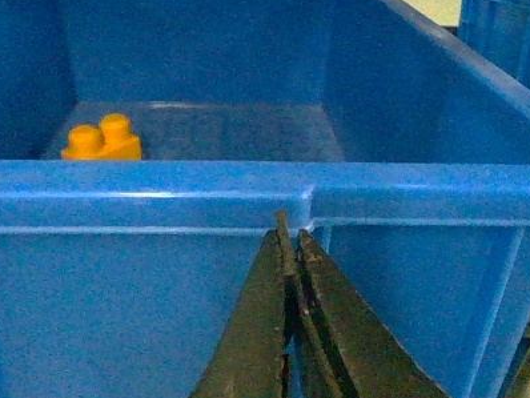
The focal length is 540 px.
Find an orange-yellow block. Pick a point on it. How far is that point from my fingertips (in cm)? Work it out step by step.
Where the fingertips would meet: at (288, 253), depth ≈ 10.0 cm
Orange-yellow block: at (113, 140), depth ≈ 49.5 cm
Forward = object depth − fingertip depth = 49.5 − 10.0 = 39.5 cm
Right of the fingertips ≈ -12.7 cm
Down from the fingertips ≈ -1.5 cm
Total distance = √(forward² + right² + down²) = √(39.5² + (-12.7)² + (-1.5)²) = 41.5 cm
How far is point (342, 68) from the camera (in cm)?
55.1
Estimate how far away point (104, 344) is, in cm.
20.0
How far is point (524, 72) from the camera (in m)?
0.770
